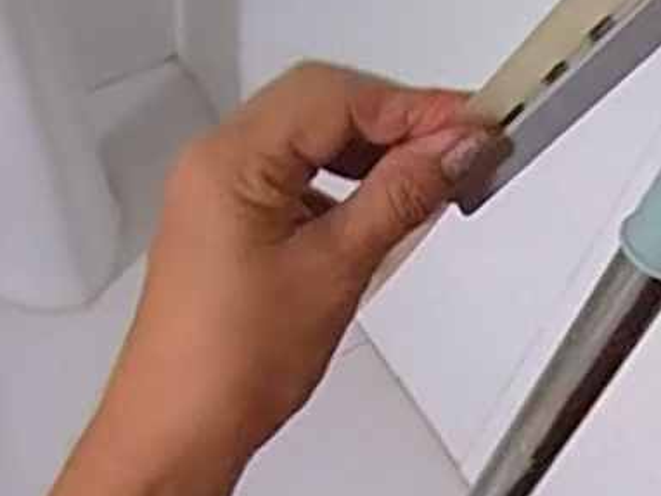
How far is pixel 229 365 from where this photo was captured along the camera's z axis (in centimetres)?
25.0

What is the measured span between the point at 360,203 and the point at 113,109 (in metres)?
1.30

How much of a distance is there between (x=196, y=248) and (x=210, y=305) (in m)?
0.01

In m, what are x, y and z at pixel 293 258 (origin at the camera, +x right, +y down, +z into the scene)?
(-0.009, 0.002, 0.255)

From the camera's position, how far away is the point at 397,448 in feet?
4.41

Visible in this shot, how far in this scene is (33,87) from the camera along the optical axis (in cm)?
114.2

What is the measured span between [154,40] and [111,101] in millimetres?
210

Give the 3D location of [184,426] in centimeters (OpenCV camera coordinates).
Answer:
(-3.4, 4.2, 25.1)

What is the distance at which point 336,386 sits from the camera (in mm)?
1341

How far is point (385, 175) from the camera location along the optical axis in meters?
0.27

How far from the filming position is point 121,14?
5.323 ft

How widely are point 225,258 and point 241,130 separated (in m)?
0.03

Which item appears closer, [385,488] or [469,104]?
[469,104]

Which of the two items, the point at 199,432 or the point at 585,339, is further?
the point at 585,339

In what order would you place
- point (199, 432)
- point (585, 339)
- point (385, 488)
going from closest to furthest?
1. point (199, 432)
2. point (585, 339)
3. point (385, 488)

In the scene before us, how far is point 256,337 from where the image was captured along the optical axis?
0.25 meters

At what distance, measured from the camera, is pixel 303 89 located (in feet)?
0.86

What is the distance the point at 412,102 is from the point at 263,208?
0.05m

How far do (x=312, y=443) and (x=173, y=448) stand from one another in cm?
106.4

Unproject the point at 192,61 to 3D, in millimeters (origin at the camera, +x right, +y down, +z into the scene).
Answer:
(-212, -288, 1611)

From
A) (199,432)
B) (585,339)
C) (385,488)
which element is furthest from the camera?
(385,488)

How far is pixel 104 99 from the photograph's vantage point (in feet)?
4.90
